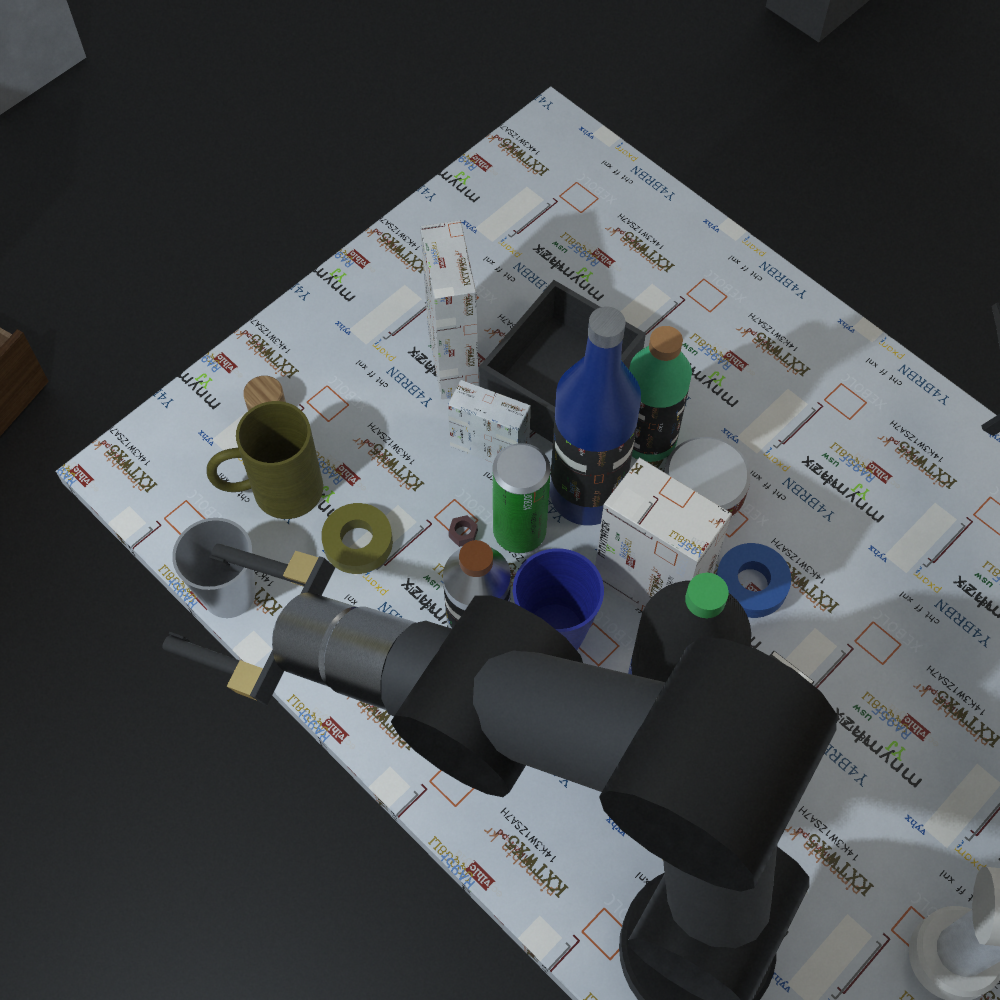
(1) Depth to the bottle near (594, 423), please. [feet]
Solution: 4.2
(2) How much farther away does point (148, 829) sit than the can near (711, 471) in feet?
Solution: 2.0
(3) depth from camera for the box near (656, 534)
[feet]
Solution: 4.1
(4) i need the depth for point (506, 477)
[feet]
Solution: 4.3
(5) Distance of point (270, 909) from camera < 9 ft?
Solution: yes
